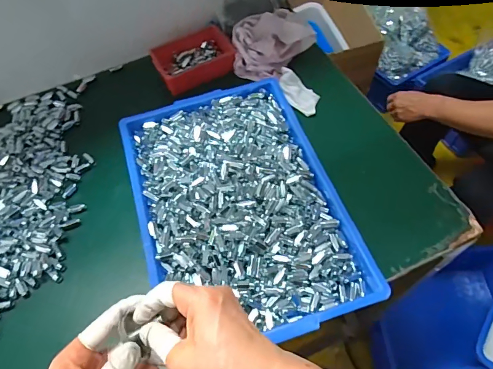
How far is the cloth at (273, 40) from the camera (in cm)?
72.7
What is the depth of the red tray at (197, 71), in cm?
74.9
